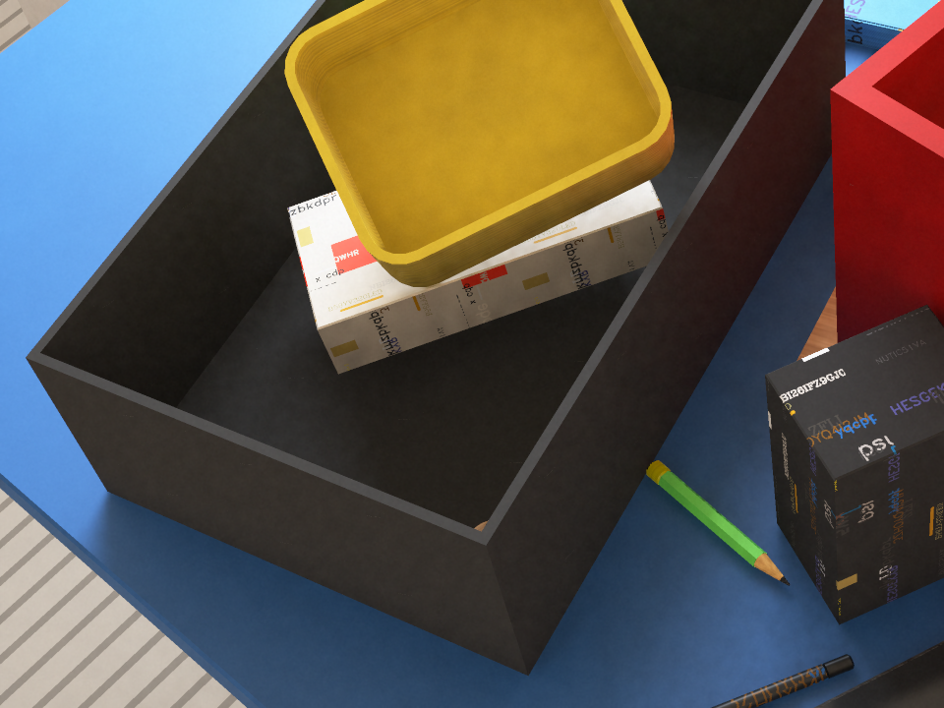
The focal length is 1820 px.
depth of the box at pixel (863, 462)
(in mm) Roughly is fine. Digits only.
757

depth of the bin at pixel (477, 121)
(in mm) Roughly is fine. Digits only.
921

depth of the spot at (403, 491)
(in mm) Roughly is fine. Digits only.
938

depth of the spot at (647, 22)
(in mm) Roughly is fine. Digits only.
1048

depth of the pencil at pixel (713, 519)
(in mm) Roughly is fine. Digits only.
888

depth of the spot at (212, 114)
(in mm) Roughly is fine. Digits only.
1138

